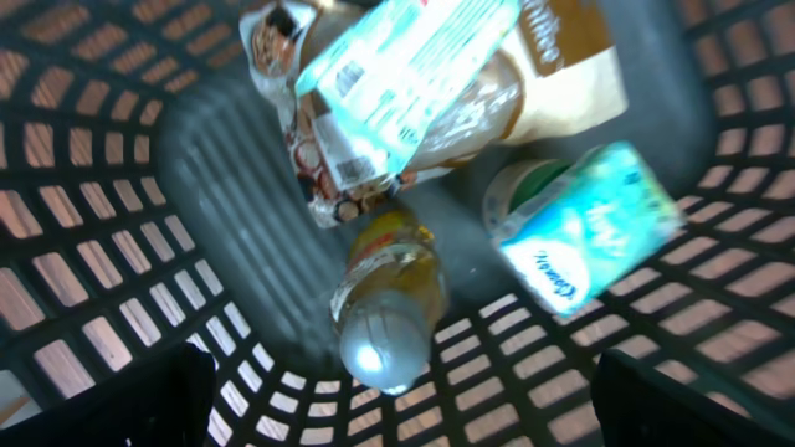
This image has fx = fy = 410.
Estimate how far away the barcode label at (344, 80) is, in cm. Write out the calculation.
Physical size ≈ 1.6 cm
Edges: (338, 89), (357, 65)
Size in the image = sqrt((357 - 338)^2 + (89 - 65)^2) = 31 px
Depth = focal length * physical size / size in the image = 410 * 1.6 / 31 = 21.2 cm
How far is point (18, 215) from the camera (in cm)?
17.4
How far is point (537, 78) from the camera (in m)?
0.247
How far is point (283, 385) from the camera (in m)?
0.278
